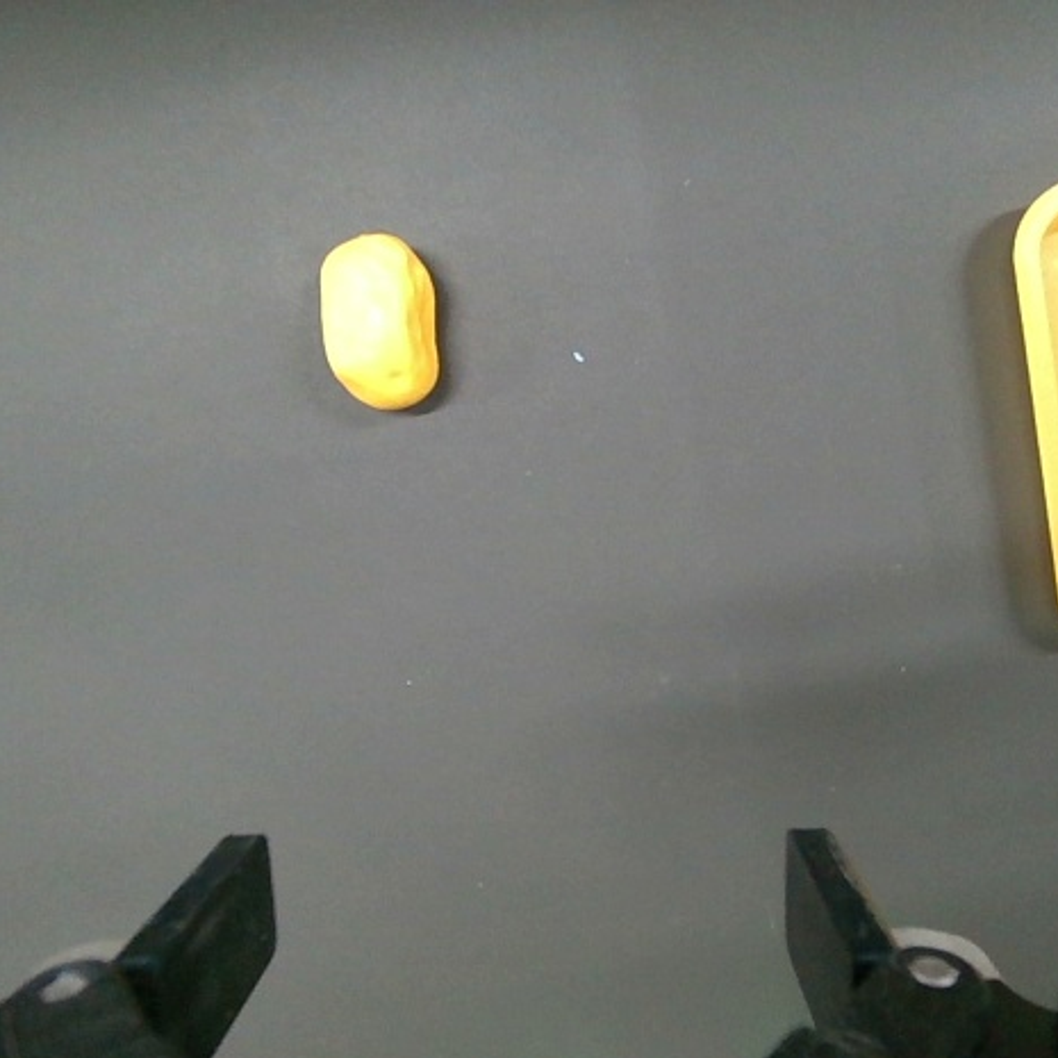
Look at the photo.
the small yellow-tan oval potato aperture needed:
0.058 metres
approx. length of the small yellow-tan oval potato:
0.093 metres
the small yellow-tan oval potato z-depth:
0.469 metres
